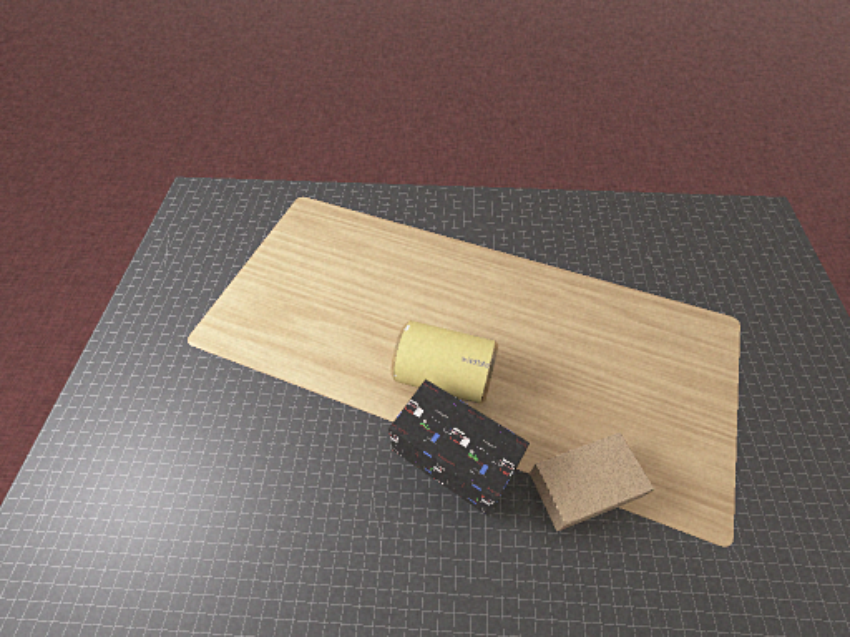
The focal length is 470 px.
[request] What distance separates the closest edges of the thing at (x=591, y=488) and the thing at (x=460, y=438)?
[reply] About 14 mm.
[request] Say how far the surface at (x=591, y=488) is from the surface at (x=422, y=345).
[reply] About 222 mm.
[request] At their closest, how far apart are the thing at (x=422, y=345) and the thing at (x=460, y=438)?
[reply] About 7 mm.
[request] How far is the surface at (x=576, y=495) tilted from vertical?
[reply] About 90°.
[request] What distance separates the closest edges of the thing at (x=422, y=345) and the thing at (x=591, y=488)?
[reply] About 84 mm.
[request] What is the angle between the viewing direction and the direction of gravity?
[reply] About 34°.
